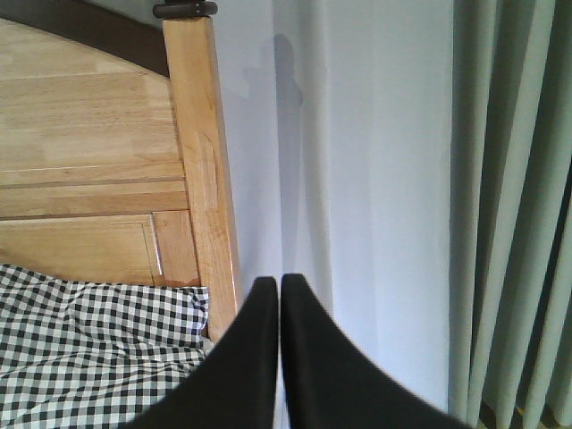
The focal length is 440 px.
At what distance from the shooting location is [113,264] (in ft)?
2.585

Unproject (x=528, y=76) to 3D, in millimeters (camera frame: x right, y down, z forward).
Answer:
(454, -217, 815)

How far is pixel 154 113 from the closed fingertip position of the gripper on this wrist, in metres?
0.621

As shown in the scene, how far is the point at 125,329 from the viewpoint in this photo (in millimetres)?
741

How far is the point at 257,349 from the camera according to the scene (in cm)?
8.2

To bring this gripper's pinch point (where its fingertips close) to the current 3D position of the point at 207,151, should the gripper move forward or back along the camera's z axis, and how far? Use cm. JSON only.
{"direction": "forward", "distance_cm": 57.6}

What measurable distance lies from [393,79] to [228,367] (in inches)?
29.85

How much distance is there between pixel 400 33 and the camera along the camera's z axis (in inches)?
29.39

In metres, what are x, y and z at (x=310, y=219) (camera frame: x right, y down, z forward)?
(0.061, 0.044, 0.827)

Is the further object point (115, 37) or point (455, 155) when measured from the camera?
point (455, 155)

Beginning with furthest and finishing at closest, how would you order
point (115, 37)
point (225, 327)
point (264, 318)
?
point (225, 327), point (115, 37), point (264, 318)

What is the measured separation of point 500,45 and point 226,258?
64.4 cm

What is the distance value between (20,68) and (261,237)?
493 mm

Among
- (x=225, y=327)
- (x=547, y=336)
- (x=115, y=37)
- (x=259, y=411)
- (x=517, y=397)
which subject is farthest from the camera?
(x=517, y=397)

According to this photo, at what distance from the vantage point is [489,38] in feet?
2.588

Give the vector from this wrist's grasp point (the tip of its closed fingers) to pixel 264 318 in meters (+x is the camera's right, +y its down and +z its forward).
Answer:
(-0.003, -0.004, -0.027)

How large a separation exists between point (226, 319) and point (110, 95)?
1.412 ft

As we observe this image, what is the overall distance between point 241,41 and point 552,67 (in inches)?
23.14

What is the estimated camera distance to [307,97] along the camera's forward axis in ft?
2.507

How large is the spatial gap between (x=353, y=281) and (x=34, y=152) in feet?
1.955

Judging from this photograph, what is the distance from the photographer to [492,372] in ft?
3.722

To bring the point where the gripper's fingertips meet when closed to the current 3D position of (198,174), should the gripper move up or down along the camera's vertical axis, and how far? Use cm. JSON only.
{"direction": "up", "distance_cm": 6.4}

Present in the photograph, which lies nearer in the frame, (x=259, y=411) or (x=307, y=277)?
(x=259, y=411)

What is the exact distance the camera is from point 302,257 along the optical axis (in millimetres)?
869

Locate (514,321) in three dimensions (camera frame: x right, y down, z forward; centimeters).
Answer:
(54.3, 28.8, 103.5)

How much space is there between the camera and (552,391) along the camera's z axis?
114.3 cm

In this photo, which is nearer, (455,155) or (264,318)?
(264,318)
